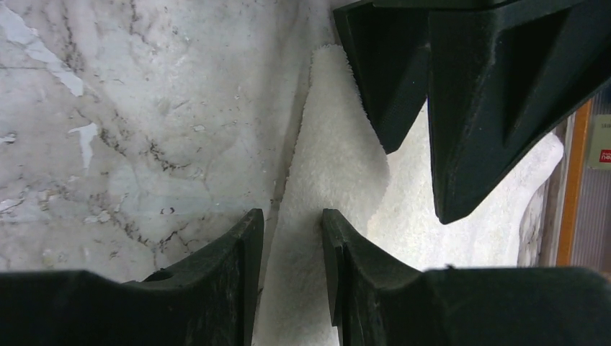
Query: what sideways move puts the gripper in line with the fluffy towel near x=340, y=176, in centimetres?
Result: Right 2.4 centimeters
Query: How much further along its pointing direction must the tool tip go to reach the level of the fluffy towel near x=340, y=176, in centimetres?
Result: Approximately 2.0 centimeters
